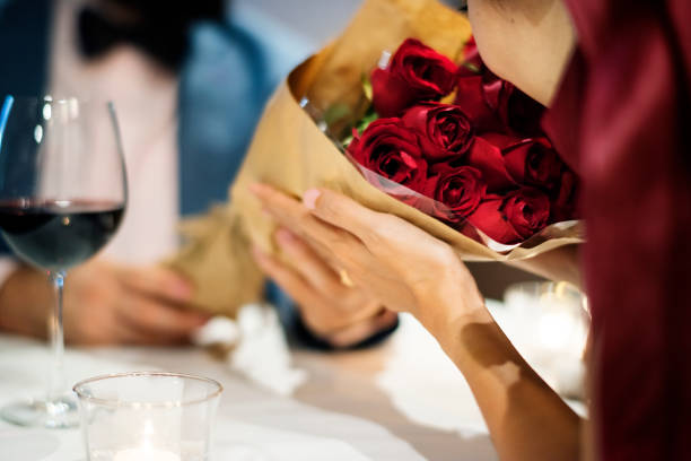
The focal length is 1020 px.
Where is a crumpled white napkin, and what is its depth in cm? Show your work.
Position in the image: (255, 347)
Endpoints: (215, 318), (300, 384)
Size in pixels = √((300 − 215)² + (384 − 318)²) = 108 px
Actual size ≈ 9.9 cm
Distance = focal length × actual size / size in pixels = 1020 × 9.9 / 108 = 93.5 cm
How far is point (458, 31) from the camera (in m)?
0.733
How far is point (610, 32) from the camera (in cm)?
47.6
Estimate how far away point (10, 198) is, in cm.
68.9
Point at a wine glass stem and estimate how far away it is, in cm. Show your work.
Position in the image: (57, 339)
Endpoints: (54, 400), (58, 271)
Size in pixels = √((58 − 54)² + (400 − 271)²) = 129 px
Actual size ≈ 8.9 cm
Distance = focal length × actual size / size in pixels = 1020 × 8.9 / 129 = 70.4 cm
